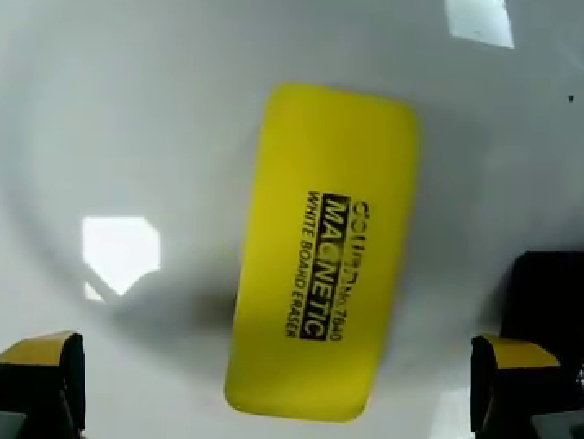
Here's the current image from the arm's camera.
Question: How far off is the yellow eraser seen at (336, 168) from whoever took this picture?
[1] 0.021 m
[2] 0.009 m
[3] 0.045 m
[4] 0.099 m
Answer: [4]

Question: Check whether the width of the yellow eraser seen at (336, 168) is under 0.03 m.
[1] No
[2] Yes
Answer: [1]

